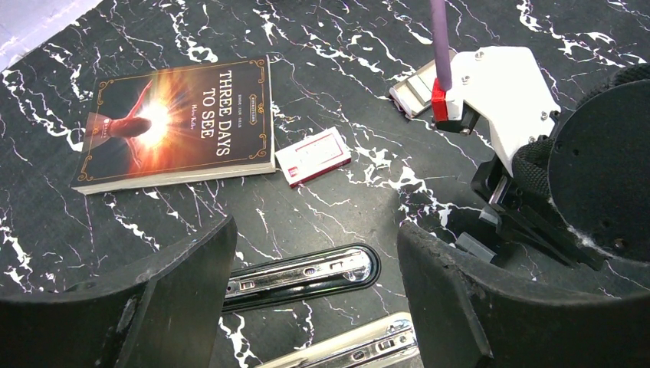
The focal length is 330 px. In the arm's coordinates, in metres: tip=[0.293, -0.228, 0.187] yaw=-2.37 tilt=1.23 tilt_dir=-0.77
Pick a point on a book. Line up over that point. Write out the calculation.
Book: at (179, 124)
Spot straight below the gripper: (325, 265)
Offset right in the image ≈ -0.158 m
Offset up in the image ≈ 0.153 m
Image right, in the arm's axes = (cos(yaw), sin(yaw)) = (cos(-2.37), sin(-2.37)) = (-0.717, -0.697)
Image up, in the arm's axes = (-sin(yaw), cos(yaw)) = (0.697, -0.717)
Move = offset right × image right + offset up × image up = -0.158 × (-0.717, -0.697) + 0.153 × (0.697, -0.717) = (0.220, 0.000) m
New position = tip + move = (0.293, -0.228) + (0.220, 0.000) = (0.513, -0.228) m
Length of the move = √(0.220² + 0.000²) = 0.220 m
Lined up already (within 0.02 m)? 0.220 ≥ 0.02, so no
